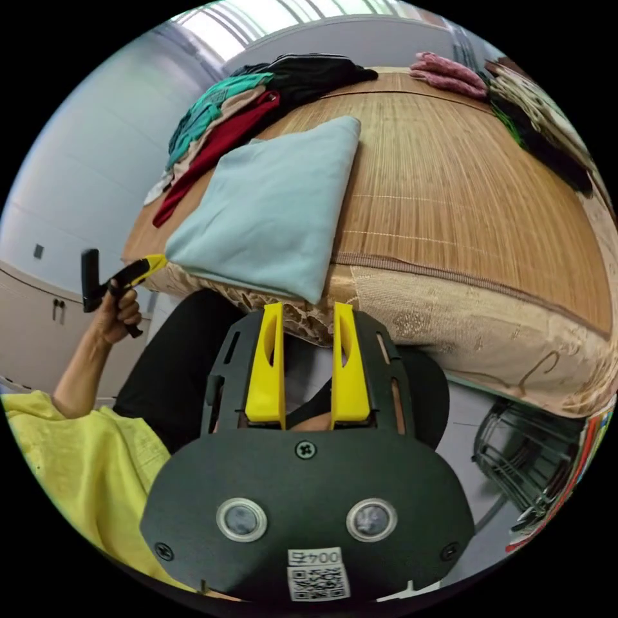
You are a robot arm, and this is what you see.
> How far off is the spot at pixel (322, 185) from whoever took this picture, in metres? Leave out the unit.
0.250
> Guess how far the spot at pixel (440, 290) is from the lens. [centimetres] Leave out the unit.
20.9
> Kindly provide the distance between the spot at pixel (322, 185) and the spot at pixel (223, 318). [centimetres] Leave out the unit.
36.0
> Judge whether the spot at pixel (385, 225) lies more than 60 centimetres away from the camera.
No.
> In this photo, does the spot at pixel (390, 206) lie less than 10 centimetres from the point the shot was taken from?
No.
